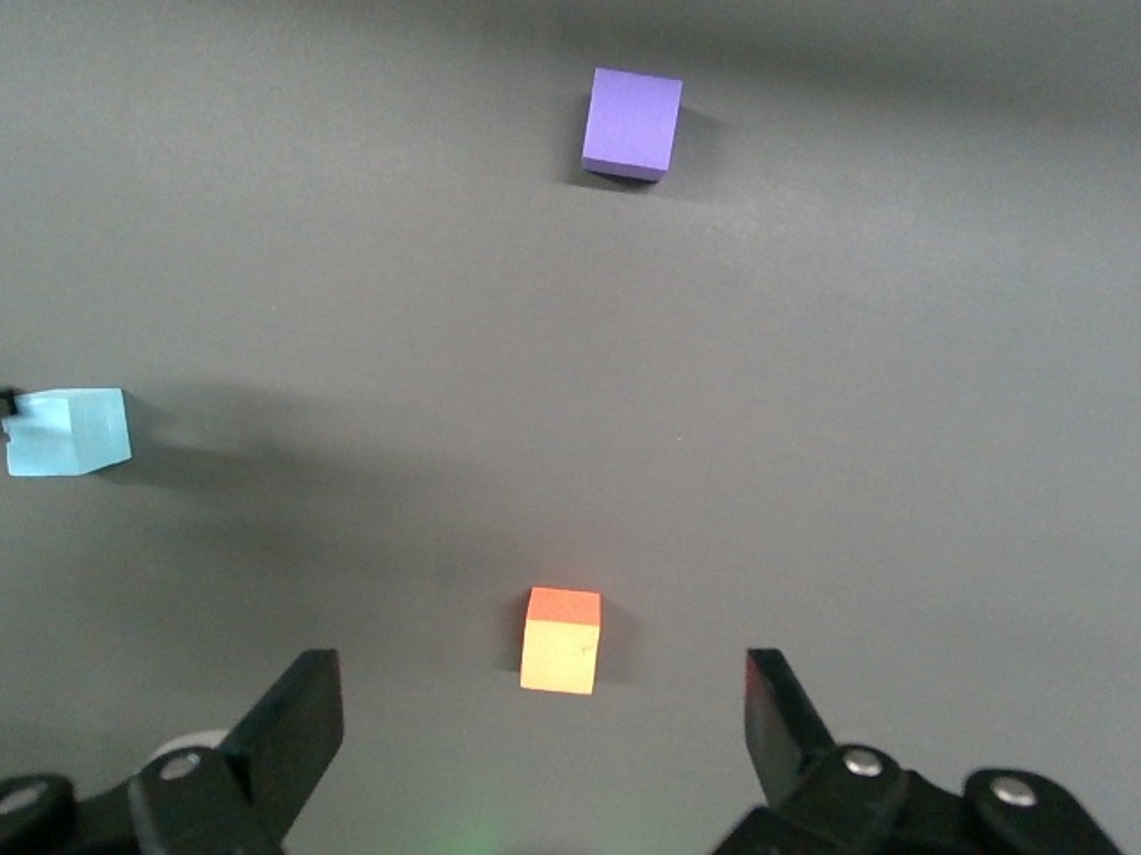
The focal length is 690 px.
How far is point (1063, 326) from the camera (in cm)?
55.3
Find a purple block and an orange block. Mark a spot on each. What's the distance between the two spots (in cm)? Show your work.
Purple block: pixel (633, 125), depth ≈ 47.6 cm
Orange block: pixel (562, 640), depth ≈ 55.6 cm
Difference in the image plane ≈ 38.4 cm
Depth difference = 55.6 − 47.6 = 8.0 cm
Total distance = √(difference in the image plane² + depth difference²) = √(38.4² + 8.0²) = 39.2 cm
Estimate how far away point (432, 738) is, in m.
0.647
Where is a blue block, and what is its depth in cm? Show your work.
Pixel: (68, 435)
Opposite edges: (61, 389), (70, 475)
Span in pixels = √((70 − 61)² + (475 − 389)²) = 86 px
True span ≈ 6.9 cm
Distance from the camera = focal length × true span ÷ span in pixels = 690 × 6.9 ÷ 86 = 55.4 cm
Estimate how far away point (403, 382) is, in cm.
57.7
